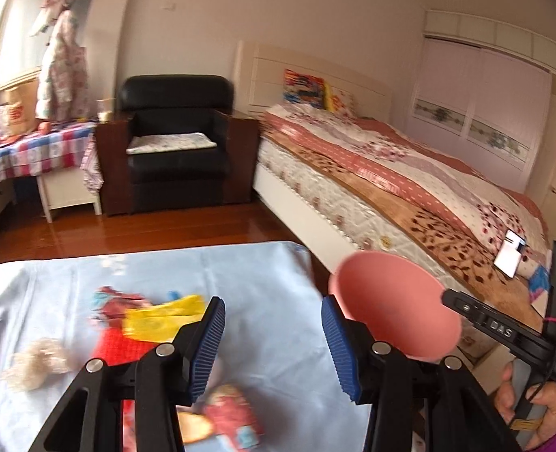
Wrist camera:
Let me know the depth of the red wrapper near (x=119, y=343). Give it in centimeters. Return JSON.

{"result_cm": 19}

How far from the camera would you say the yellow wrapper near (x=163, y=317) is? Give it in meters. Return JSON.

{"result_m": 0.22}

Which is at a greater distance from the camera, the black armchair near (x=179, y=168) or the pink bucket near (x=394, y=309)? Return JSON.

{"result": "black armchair"}

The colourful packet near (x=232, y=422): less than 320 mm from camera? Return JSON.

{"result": true}

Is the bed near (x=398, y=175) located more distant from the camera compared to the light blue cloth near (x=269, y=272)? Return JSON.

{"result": true}

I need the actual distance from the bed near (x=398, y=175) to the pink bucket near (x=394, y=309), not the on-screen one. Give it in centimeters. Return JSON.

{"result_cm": 49}

